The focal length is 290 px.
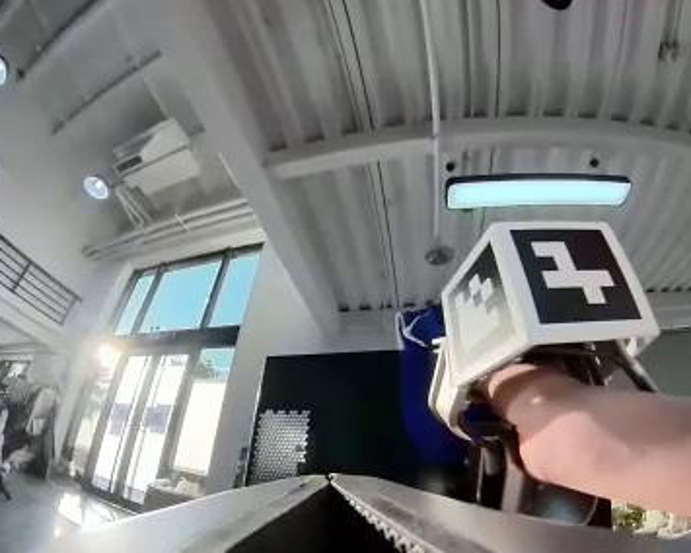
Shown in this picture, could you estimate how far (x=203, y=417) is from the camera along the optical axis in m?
3.32

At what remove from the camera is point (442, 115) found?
1.67 meters

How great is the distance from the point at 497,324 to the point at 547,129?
198.4 cm

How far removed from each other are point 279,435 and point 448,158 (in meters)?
2.00

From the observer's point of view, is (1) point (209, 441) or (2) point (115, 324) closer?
(1) point (209, 441)

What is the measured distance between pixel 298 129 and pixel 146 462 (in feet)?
14.23

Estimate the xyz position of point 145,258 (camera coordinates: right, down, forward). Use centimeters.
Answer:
(-424.0, -53.5, 557.2)

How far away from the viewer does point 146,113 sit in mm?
4483

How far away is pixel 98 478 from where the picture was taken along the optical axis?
287.3cm

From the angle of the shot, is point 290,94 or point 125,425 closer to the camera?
point 290,94

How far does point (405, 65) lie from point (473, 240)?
1449mm

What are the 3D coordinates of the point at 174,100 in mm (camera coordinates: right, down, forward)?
(-2753, -3053, 4258)

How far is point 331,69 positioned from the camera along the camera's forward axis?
1.52 meters

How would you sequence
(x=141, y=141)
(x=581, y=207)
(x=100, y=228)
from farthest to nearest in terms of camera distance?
(x=100, y=228)
(x=141, y=141)
(x=581, y=207)

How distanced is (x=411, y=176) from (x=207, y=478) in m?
3.45

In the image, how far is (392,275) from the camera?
9.308 ft

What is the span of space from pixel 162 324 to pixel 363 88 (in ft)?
15.86

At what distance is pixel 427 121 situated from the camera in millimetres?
1703

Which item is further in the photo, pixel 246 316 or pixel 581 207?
pixel 246 316

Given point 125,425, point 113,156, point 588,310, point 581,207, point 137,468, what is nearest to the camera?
point 588,310

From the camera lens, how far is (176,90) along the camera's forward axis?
13.535ft

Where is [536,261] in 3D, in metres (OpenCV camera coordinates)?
(0.083, -0.009, 0.119)

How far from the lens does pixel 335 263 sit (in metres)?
2.76
